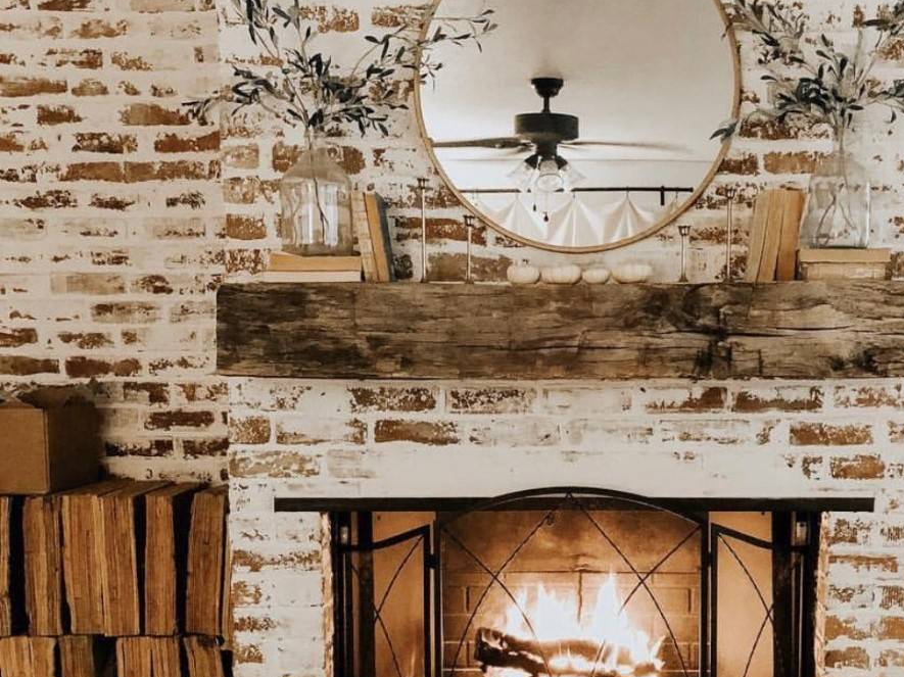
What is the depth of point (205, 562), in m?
2.791
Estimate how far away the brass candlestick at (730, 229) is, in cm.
246.9
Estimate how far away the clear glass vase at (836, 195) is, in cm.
233.2
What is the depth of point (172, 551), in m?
2.783
